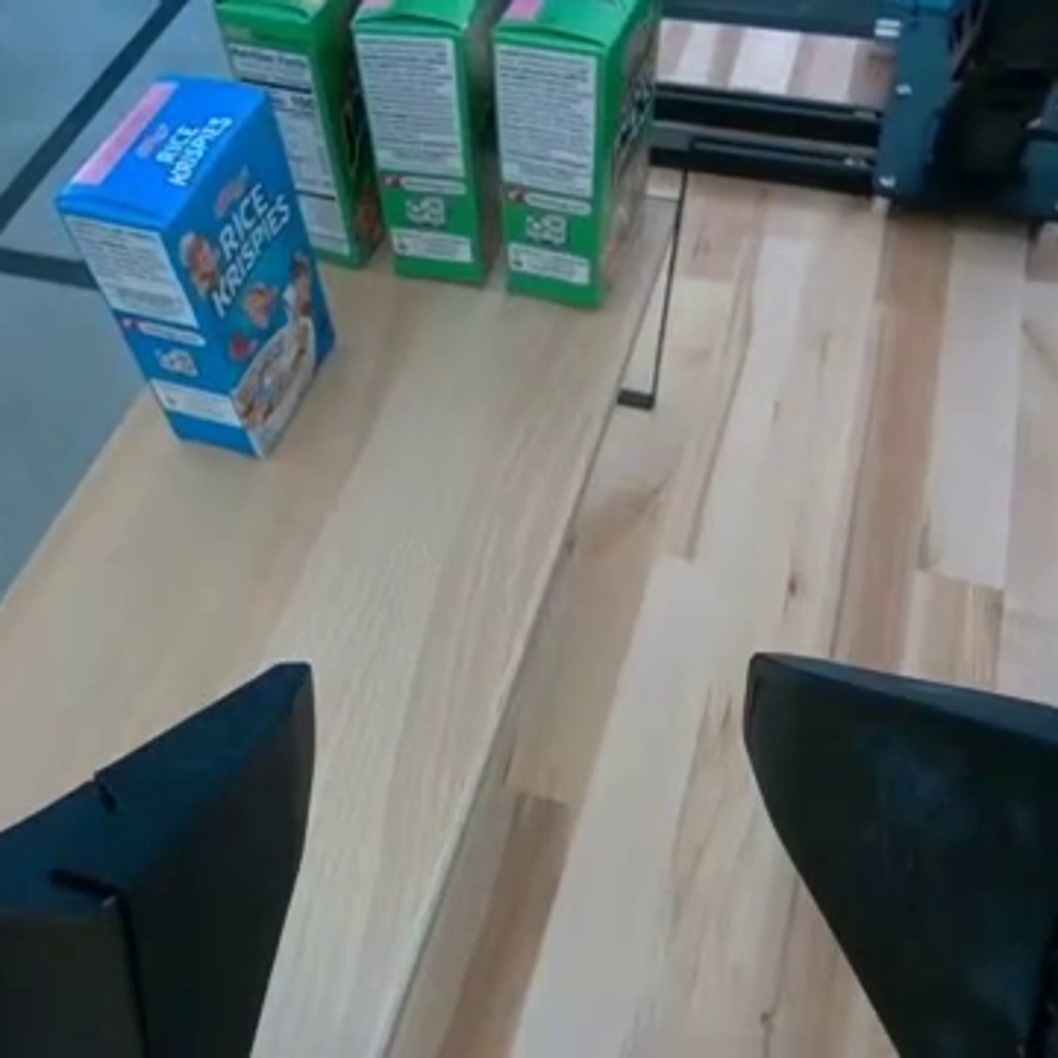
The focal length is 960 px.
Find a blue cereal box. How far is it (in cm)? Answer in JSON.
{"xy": [177, 207], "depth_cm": 29.4}
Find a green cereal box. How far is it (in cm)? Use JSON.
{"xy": [289, 54], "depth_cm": 35.8}
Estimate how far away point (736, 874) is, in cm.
42.4
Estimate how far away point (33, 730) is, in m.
0.331
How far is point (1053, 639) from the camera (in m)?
0.470
